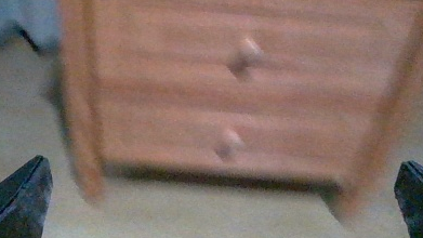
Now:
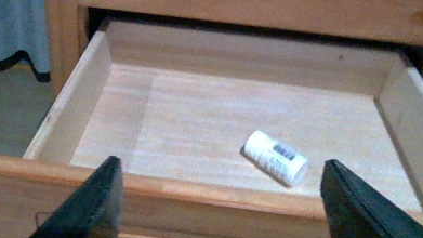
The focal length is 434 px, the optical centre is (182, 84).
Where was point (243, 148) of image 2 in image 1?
moved
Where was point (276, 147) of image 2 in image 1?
moved
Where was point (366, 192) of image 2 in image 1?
on the gripper
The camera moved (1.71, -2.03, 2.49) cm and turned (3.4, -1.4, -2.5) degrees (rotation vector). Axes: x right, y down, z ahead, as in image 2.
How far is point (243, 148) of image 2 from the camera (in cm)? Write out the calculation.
In image 1: it moved, so can't triangulate
Depth by eye ≈ 39.6 cm
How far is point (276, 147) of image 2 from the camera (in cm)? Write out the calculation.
In image 1: it moved, so can't triangulate
Depth by eye ≈ 37.8 cm
